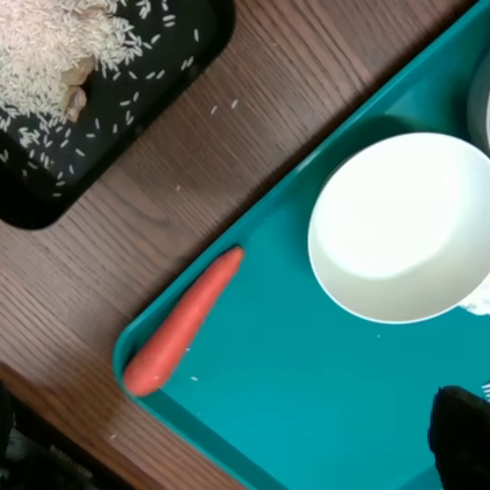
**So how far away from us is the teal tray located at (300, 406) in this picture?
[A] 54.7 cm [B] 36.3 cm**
[B] 36.3 cm

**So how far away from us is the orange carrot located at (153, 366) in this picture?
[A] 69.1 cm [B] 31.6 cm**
[B] 31.6 cm

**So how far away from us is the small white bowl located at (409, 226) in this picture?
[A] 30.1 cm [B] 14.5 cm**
[A] 30.1 cm

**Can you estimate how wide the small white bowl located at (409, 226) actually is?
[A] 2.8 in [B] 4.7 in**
[B] 4.7 in

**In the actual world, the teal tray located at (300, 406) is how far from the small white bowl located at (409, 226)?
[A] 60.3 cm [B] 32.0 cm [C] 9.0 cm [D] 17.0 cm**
[D] 17.0 cm

